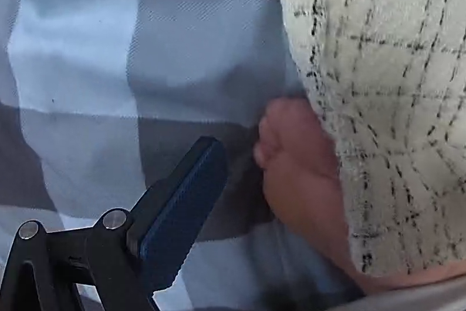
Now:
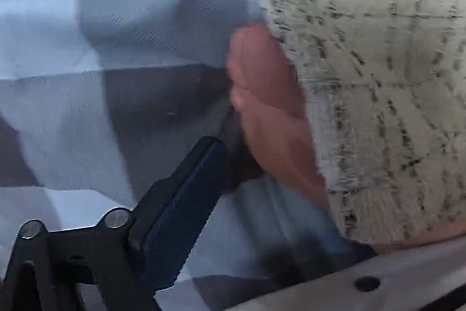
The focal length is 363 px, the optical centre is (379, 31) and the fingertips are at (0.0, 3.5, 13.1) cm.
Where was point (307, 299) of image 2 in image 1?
out of view
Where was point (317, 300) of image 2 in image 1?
out of view
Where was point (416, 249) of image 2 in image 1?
[404, 290]
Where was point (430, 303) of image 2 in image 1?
out of view
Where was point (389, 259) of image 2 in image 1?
[381, 298]
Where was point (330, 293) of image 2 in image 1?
out of view
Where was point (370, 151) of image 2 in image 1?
[385, 205]
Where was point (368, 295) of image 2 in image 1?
out of view
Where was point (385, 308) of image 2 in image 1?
out of view
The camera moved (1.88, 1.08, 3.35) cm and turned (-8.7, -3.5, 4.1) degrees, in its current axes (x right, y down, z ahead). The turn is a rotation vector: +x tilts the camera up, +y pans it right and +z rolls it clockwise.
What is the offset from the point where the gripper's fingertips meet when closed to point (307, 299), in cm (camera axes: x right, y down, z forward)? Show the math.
Match in image 1: out of view, so can't triangulate
Depth by eye ≈ 14.2 cm
Right of the camera ≈ -3.6 cm
Down from the camera ≈ 13.3 cm
Offset = (right, down, depth) - fingertips = (-3.6, 13.3, 14.2) - (0.0, 3.5, 13.1) = (-3.6, 9.8, 1.1) cm
If I closed now, would that point be between the fingertips? no
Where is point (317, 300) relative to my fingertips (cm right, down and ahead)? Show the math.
Match in image 1: out of view, so can't triangulate
Depth by eye ≈ 14.2 cm
Right of the camera ≈ -3.1 cm
Down from the camera ≈ 13.3 cm
Offset = (right, down, depth) - fingertips = (-3.1, 13.3, 14.2) - (0.0, 3.5, 13.1) = (-3.1, 9.8, 1.1) cm
If I closed now, would that point be between the fingertips? no
